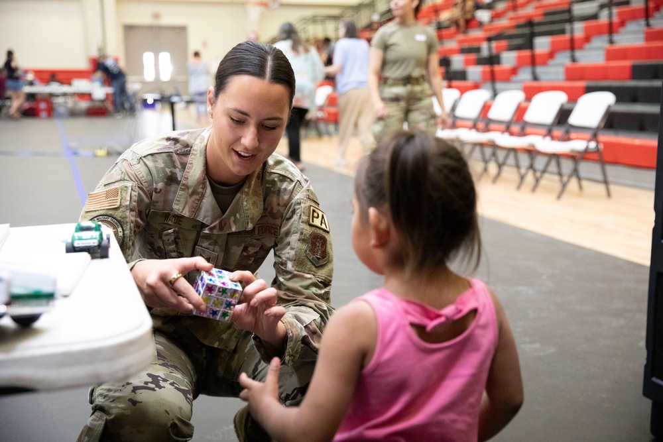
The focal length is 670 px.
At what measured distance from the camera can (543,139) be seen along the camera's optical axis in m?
6.09

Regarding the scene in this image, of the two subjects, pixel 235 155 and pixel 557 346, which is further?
pixel 557 346

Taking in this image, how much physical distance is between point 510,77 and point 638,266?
6.27 meters

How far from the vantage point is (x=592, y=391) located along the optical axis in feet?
7.55

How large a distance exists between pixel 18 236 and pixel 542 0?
13.6 meters

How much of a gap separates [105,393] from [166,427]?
14 centimetres

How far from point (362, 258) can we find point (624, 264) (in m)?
3.19

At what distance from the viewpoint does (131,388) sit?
4.17ft

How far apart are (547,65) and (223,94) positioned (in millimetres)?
8665

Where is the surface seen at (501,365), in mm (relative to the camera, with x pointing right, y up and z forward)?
(278, -237, 1094)

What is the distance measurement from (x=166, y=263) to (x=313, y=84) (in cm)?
631

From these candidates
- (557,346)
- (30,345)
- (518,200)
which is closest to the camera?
(30,345)

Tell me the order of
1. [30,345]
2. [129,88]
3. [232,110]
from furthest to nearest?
1. [129,88]
2. [232,110]
3. [30,345]

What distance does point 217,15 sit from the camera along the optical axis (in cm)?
2112

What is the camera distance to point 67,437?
1.90 m

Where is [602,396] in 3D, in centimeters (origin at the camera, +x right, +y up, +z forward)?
(92, -60, 227)

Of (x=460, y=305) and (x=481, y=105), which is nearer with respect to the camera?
(x=460, y=305)

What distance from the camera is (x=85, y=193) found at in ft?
17.9

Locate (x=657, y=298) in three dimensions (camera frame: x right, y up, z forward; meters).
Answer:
(0.96, -0.23, 1.97)

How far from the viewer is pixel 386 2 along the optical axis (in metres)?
19.3

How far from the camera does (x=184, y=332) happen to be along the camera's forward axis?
5.09ft

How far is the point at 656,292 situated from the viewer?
6.46ft

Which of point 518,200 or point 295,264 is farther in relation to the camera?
point 518,200
